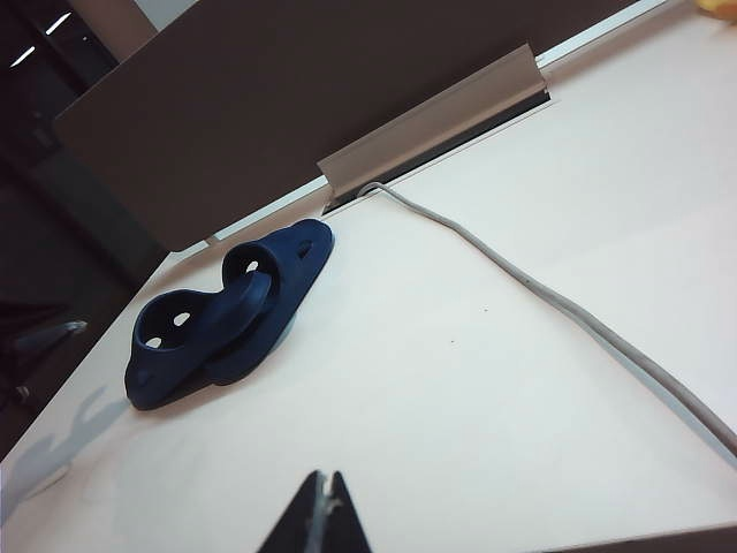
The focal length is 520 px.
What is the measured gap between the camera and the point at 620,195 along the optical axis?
1.436 ft

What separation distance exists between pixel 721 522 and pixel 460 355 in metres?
0.199

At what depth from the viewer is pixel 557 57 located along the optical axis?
30.32 inches

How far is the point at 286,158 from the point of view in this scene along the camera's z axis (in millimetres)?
918

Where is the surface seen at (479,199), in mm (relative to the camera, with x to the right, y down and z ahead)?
(114, -82, 574)

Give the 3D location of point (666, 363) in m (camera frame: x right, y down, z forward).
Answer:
(0.163, 0.049, 0.294)

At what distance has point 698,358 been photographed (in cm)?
28.6

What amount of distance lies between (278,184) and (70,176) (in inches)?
122.23

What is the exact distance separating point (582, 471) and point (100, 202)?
151.59 inches

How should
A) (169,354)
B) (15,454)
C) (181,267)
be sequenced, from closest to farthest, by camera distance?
1. (169,354)
2. (15,454)
3. (181,267)

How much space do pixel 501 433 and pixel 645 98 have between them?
402 millimetres

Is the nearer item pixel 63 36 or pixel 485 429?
pixel 485 429

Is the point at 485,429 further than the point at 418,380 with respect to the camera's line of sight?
No

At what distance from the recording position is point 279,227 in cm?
91.2

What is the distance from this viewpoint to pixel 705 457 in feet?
0.806

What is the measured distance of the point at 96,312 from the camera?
341.6 cm

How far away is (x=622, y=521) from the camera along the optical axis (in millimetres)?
245

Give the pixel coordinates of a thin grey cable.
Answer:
[554, 302]
